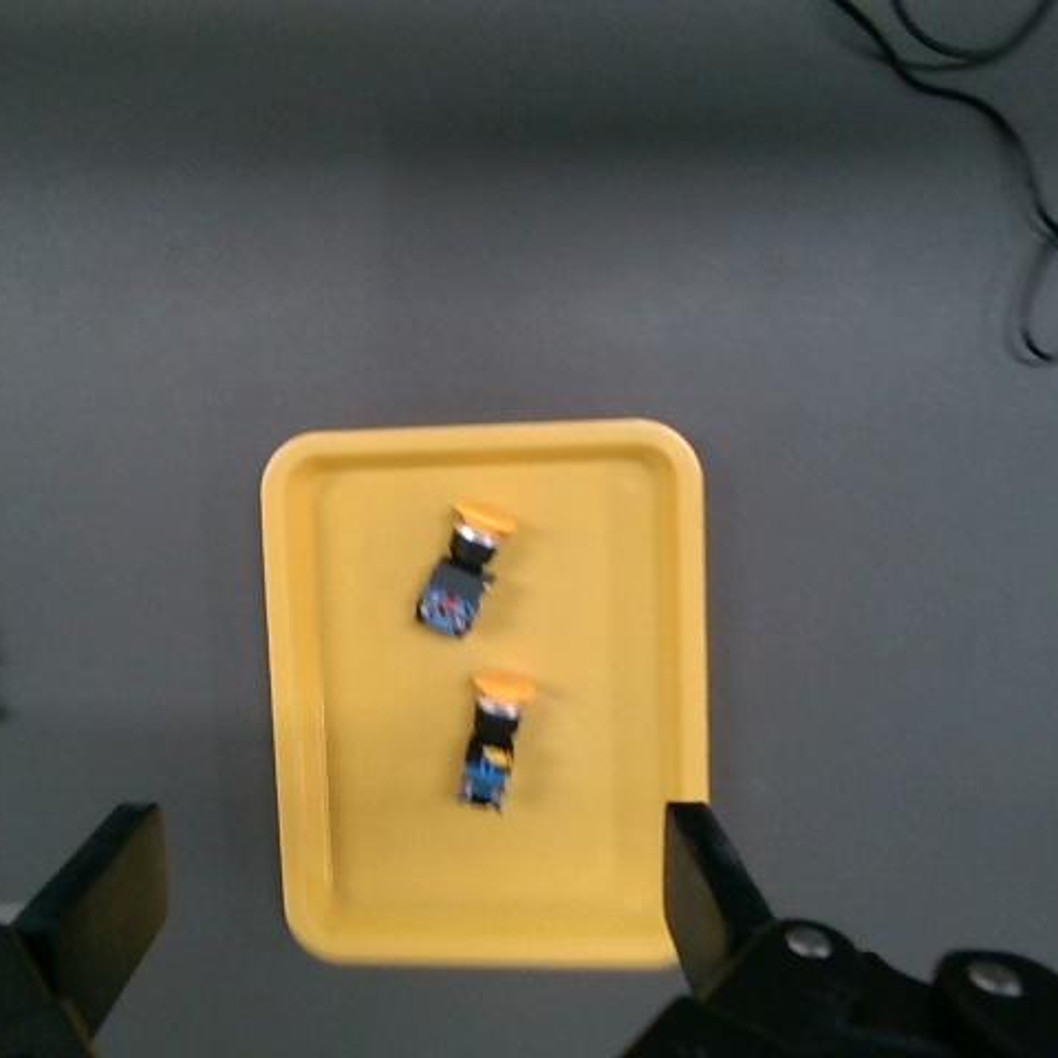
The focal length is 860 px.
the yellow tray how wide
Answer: around 0.263 meters
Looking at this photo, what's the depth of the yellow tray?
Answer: around 0.565 meters
